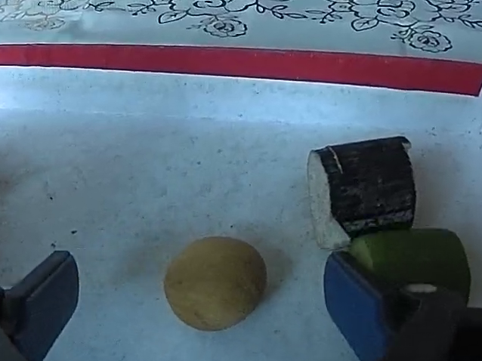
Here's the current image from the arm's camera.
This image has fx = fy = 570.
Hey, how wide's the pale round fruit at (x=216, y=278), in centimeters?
Roughly 3.0 centimeters.

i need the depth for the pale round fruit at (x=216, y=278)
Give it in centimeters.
Roughly 15.3 centimeters.

